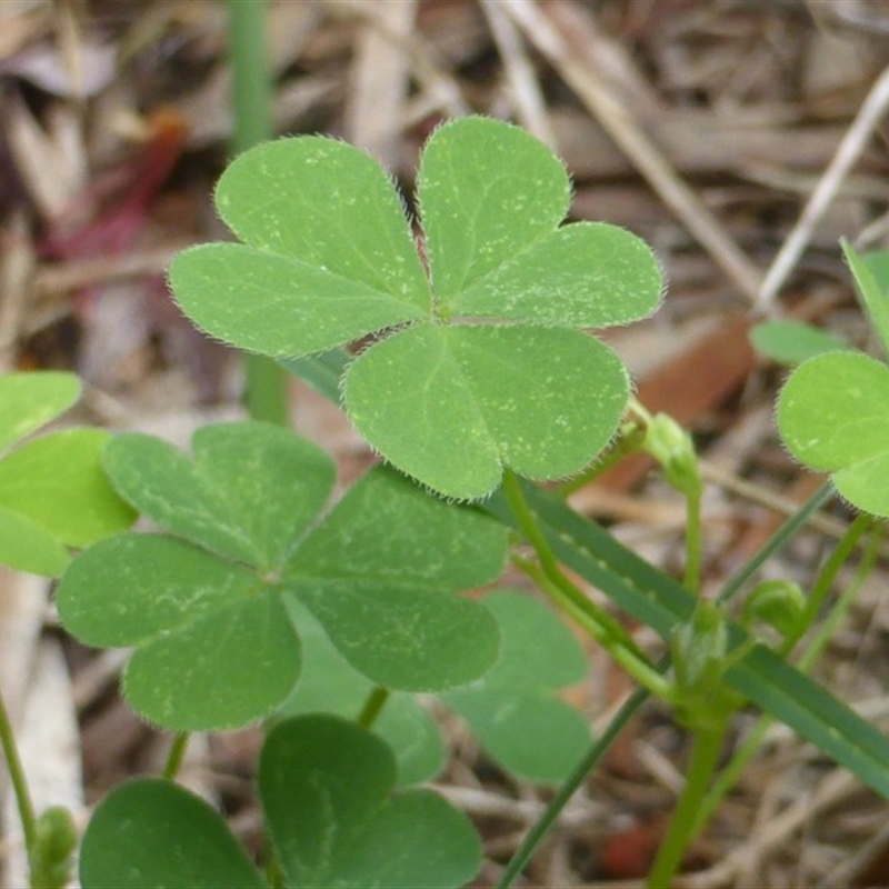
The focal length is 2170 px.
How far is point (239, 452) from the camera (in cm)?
10.3
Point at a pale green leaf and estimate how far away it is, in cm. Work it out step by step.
Location: (271, 555)
Endpoints: (68, 575), (491, 578)
Span in the image = sqrt((491 - 68)**2 + (578 - 575)**2) = 423 px
Real span ~ 1.9 cm
Depth = focal length * real span / span in the image = 2170 * 1.9 / 423 = 9.7 cm
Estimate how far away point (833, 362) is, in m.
0.09
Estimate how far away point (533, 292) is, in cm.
9.2
